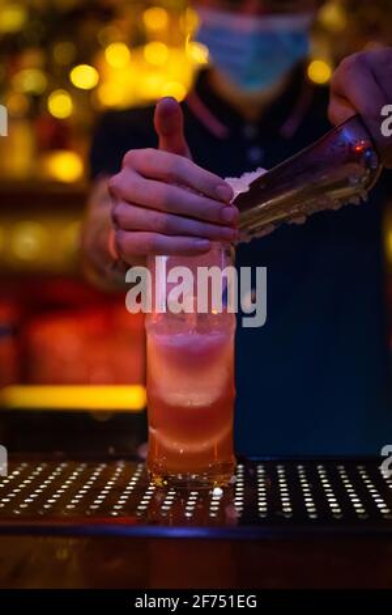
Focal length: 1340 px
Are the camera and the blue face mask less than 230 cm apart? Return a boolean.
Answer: True
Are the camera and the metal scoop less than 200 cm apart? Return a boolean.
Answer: True
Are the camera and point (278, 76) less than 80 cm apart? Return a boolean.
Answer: False
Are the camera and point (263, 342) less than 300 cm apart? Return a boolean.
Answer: True
